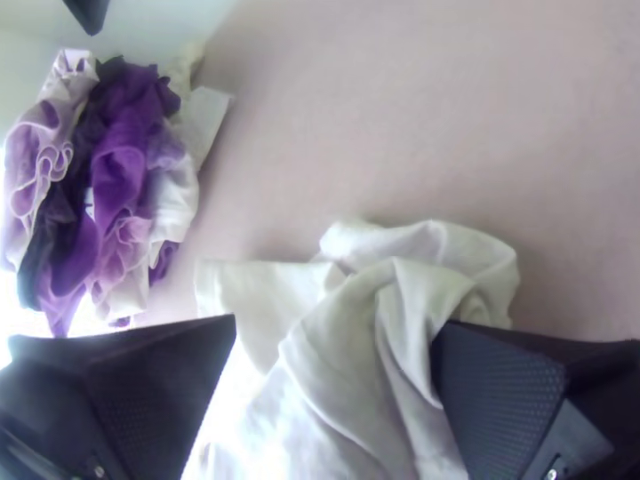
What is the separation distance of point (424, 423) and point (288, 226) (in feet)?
0.495

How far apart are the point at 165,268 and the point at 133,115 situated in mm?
173

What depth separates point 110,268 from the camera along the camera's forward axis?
25.2 centimetres

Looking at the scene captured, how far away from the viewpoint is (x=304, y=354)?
0.325 feet

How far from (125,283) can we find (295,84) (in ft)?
0.822

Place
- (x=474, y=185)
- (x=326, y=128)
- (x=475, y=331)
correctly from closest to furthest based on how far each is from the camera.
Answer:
1. (x=475, y=331)
2. (x=474, y=185)
3. (x=326, y=128)

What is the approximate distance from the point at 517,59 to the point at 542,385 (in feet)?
0.538

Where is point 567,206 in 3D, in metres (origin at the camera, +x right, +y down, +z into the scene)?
(0.112, -0.016, 0.105)

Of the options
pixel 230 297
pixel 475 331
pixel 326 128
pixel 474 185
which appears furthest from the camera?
pixel 326 128

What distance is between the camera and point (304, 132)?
0.683 ft

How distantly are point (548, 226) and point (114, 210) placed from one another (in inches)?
11.56

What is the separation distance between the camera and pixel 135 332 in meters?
0.065

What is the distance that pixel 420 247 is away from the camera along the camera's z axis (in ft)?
0.384

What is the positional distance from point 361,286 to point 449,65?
14.0cm

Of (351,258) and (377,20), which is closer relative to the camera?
(351,258)

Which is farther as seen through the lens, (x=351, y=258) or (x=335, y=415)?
(x=351, y=258)

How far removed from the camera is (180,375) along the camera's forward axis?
70 millimetres

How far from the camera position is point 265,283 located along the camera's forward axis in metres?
0.164

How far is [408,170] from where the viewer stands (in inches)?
6.20

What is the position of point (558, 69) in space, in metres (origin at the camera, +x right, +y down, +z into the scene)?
(0.126, -0.092, 0.106)

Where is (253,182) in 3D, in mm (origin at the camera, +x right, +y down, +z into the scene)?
(-52, -45, 235)

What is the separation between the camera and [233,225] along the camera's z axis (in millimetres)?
244

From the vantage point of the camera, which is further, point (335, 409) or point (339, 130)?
point (339, 130)
